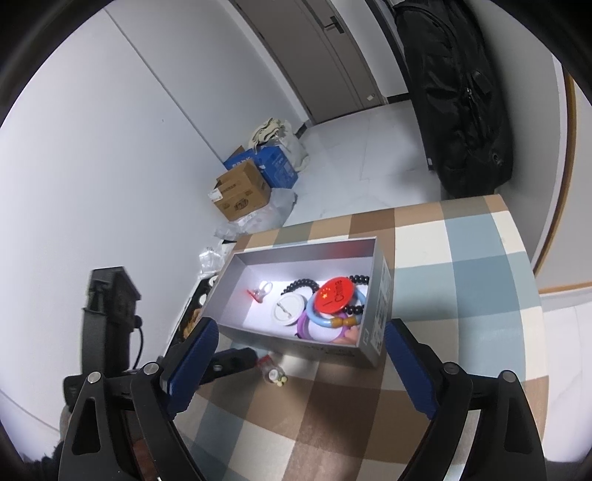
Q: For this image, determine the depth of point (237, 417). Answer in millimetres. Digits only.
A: 193
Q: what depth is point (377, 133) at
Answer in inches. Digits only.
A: 57
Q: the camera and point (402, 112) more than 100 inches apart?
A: No.
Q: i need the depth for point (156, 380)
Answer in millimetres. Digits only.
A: 62
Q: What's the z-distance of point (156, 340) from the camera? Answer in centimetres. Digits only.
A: 86
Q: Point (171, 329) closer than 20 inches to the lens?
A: No.
